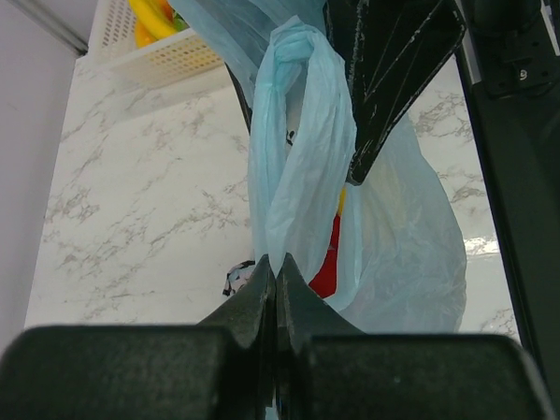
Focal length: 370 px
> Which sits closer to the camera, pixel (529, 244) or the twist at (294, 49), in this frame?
The twist at (294, 49)
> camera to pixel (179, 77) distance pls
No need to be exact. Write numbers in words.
Sixty-one centimetres
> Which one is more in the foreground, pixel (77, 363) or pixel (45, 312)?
Pixel (77, 363)
